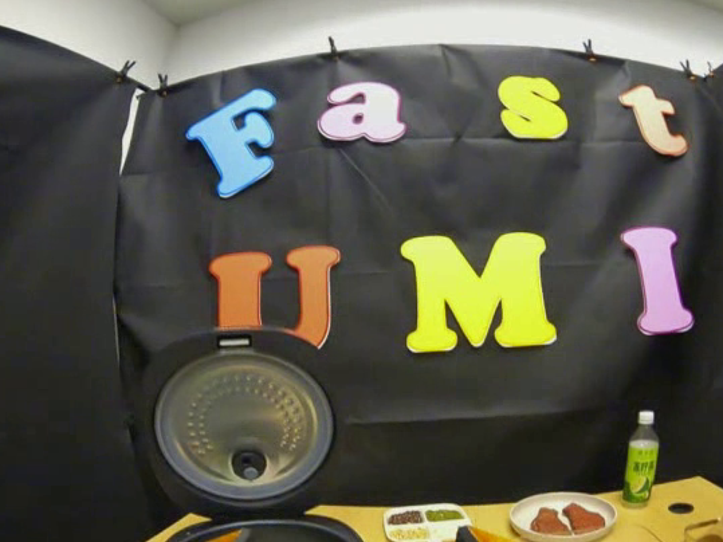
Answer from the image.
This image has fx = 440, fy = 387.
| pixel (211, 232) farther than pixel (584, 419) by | 22.8 centimetres |
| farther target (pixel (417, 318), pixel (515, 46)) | Pixel (515, 46) |
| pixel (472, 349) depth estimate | 91.4 centimetres |
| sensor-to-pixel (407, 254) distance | 98.9 centimetres |
